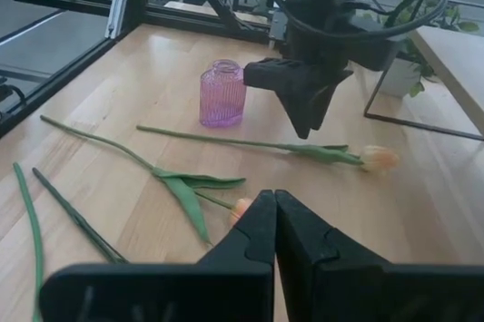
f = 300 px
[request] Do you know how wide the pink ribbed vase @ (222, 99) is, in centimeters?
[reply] My estimate is 6.0 cm.
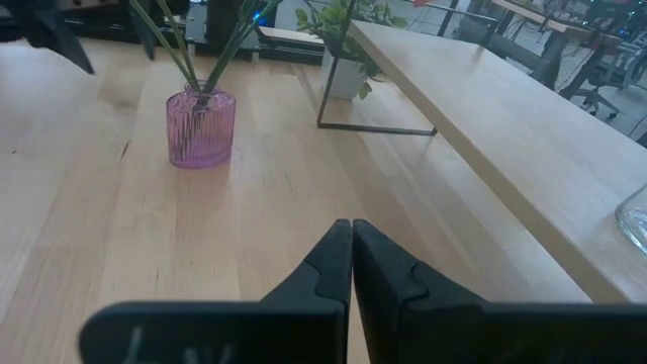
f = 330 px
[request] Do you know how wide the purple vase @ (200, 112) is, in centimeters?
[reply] My estimate is 6.2 cm.
